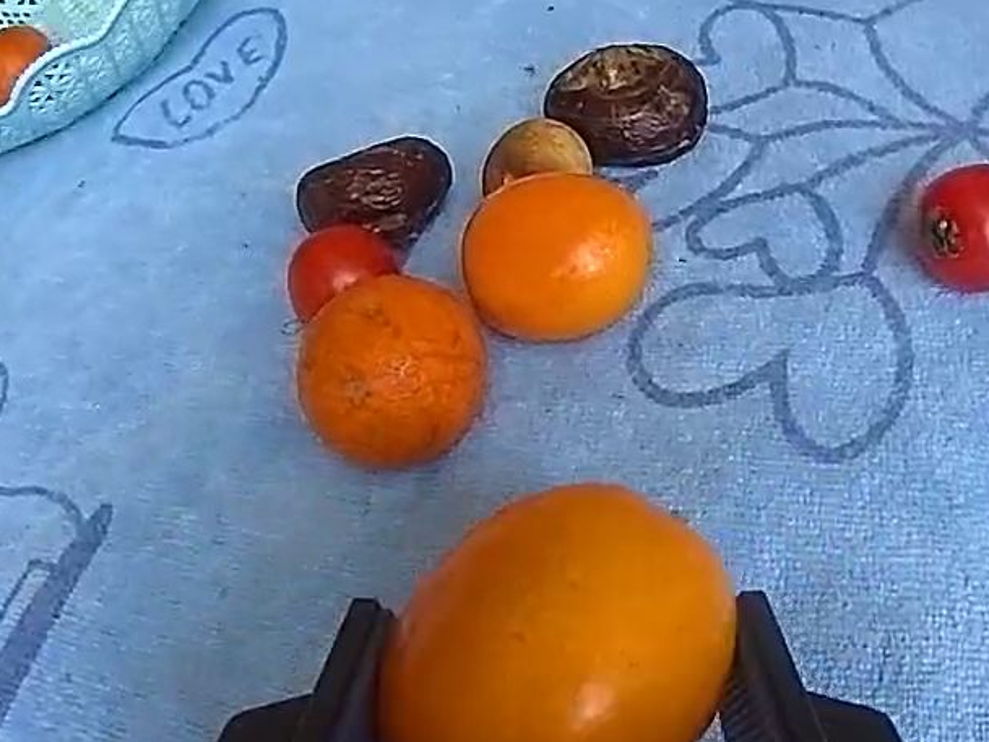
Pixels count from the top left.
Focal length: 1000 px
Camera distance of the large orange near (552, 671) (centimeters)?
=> 9.7 centimeters.
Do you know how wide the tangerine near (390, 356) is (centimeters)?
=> 3.8 centimeters.
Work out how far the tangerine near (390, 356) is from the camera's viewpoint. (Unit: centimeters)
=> 19.2 centimeters.
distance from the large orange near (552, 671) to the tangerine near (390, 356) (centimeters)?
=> 10.6 centimeters.
